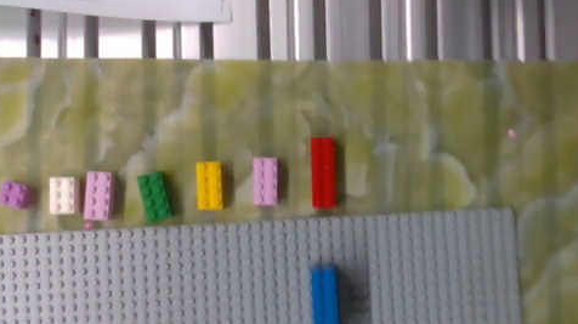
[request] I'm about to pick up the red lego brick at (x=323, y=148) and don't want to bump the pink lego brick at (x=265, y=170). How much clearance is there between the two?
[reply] 2 cm
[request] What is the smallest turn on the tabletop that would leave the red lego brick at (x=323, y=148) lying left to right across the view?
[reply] 90 deg
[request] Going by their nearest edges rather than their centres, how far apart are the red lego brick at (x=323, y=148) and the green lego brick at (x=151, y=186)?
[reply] 9 cm
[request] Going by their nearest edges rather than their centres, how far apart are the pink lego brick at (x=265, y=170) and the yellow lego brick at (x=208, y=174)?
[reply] 2 cm
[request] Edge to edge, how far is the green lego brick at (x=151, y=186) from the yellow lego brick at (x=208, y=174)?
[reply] 2 cm
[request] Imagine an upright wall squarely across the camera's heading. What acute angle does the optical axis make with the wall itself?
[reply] 7 deg
